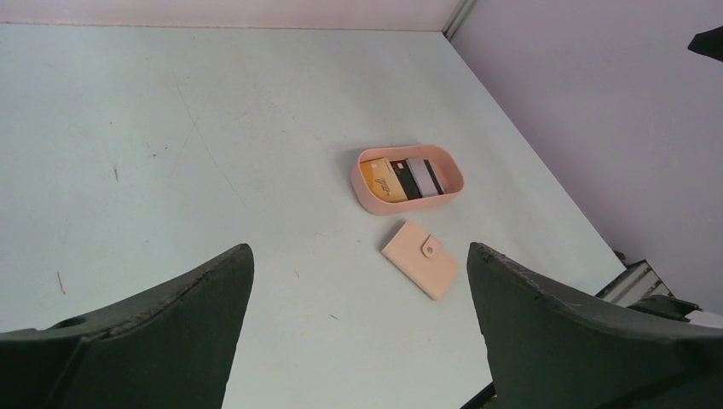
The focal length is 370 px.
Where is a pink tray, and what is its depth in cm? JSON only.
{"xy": [430, 152], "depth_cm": 64.1}
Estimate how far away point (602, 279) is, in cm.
68.5
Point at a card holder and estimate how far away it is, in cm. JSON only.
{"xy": [413, 250], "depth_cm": 52.8}
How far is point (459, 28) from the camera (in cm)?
97.1
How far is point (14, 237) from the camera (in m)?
0.367
